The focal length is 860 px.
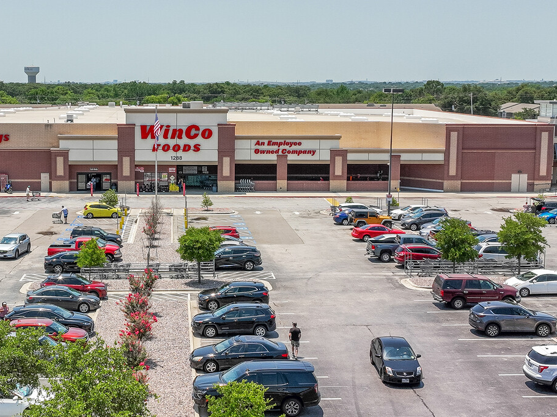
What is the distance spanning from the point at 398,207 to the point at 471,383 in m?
38.2

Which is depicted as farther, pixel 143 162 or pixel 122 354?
pixel 143 162

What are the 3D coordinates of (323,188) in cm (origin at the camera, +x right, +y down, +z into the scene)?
(376, -168, 7495)

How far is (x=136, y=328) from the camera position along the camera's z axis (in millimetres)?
27366

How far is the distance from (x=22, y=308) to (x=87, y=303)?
11.4ft

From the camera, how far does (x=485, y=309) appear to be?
31599 millimetres

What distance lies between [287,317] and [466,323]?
6596 millimetres

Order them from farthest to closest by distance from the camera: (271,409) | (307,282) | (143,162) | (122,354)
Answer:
(143,162) > (307,282) > (271,409) > (122,354)

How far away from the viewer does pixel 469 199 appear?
234ft

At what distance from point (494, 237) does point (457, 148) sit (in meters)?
29.1

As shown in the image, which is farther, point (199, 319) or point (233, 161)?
point (233, 161)

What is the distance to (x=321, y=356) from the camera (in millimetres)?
28234

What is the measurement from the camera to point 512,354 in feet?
96.2

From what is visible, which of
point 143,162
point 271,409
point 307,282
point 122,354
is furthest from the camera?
point 143,162

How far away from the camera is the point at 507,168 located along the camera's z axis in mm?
76806

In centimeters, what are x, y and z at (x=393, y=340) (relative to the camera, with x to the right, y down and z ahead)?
(346, 405, 2687)

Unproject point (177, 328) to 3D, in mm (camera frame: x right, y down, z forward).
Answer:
(-3669, 4362, 30955)

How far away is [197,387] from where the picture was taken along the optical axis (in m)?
23.0

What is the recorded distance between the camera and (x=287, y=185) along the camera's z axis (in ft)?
245

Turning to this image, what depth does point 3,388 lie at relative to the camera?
53.7ft

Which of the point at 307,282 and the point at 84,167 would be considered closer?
the point at 307,282

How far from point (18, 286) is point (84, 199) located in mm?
30722

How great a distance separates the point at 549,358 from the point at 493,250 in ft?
65.1
